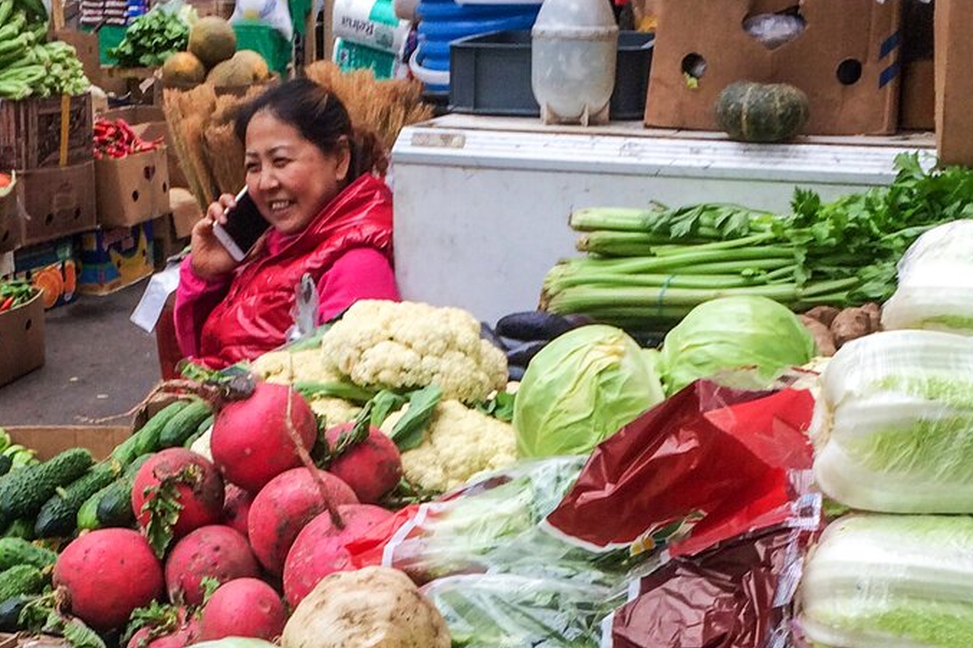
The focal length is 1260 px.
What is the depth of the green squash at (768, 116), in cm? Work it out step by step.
Edge pixels: (714, 109), (809, 115)
True size ≈ 24.9 cm
Apparent size = √((809 − 714)² + (115 − 109)²) = 95 px
Distance from the camera = focal length × true size / apparent size = 1260 × 24.9 / 95 = 330.3 cm
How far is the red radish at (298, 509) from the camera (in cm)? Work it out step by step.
Edge pixels: (253, 555), (340, 478)
True size ≈ 17.4 cm
Apparent size = √((340 − 253)² + (555 − 478)²) = 116 px
Distance from the camera = focal length × true size / apparent size = 1260 × 17.4 / 116 = 189.0 cm
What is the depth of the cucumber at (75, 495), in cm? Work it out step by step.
Edge pixels: (105, 461), (42, 539)
True size ≈ 17.8 cm
Apparent size = √((105 − 42)² + (539 − 461)²) = 100 px
Distance from the camera = focal length × true size / apparent size = 1260 × 17.8 / 100 = 224.3 cm
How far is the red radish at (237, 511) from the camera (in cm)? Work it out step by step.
Edge pixels: (241, 488), (232, 528)
True size ≈ 6.6 cm
Apparent size = √((241 − 232)² + (528 − 488)²) = 41 px
Distance from the camera = focal length × true size / apparent size = 1260 × 6.6 / 41 = 202.8 cm
